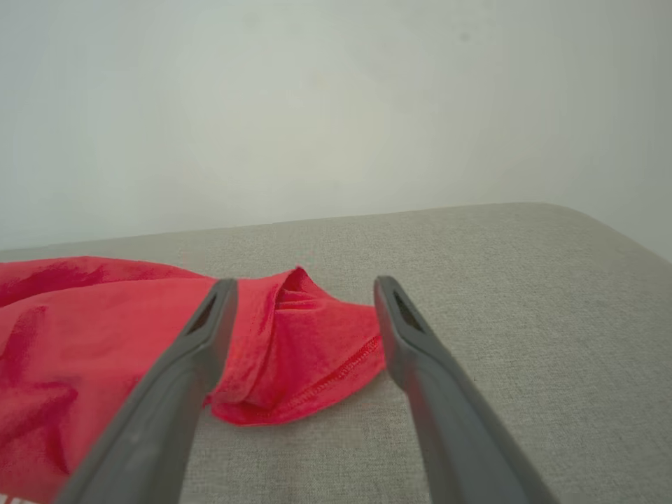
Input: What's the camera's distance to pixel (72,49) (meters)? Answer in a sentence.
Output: The depth is 0.501 meters.
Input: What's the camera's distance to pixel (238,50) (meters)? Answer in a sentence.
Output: The depth is 0.512 meters.
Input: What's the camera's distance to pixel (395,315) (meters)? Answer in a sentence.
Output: The depth is 0.095 meters.
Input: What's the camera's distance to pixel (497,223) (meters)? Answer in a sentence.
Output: The depth is 0.411 meters.
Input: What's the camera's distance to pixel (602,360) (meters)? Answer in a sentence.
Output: The depth is 0.217 meters.
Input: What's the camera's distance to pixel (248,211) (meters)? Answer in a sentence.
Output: The depth is 0.611 meters.
